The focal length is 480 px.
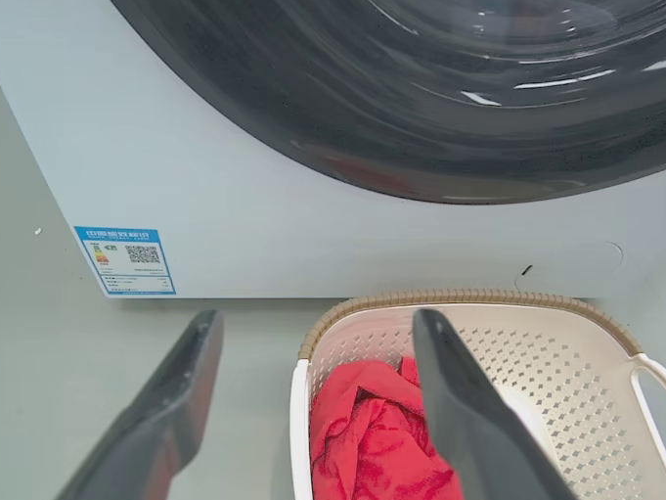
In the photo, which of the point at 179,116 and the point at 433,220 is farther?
the point at 433,220

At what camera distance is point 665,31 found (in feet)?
0.97

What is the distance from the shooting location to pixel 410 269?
1.604ft

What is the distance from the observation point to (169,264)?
0.45 m

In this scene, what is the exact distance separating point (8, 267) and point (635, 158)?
0.59 metres

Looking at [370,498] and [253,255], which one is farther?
[253,255]

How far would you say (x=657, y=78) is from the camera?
1.011 ft

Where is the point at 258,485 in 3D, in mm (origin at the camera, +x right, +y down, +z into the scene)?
(-66, 212, 402)

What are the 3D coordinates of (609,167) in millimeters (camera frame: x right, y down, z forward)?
(193, -57, 341)

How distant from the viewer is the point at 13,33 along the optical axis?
0.888 ft

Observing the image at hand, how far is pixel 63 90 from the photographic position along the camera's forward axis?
30.1 centimetres

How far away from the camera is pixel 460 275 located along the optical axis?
50.6 centimetres

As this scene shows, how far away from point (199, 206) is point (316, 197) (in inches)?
3.81

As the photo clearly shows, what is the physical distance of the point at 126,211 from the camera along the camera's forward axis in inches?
15.38

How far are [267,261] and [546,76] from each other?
273mm

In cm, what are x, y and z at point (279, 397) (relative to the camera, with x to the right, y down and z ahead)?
(-5.2, 14.7, 45.9)

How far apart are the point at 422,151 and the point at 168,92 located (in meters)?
0.17

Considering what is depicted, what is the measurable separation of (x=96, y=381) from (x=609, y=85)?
48.1 centimetres

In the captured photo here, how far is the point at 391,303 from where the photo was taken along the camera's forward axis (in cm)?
38.2

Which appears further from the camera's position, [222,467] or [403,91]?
[222,467]

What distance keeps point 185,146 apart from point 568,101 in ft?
0.84
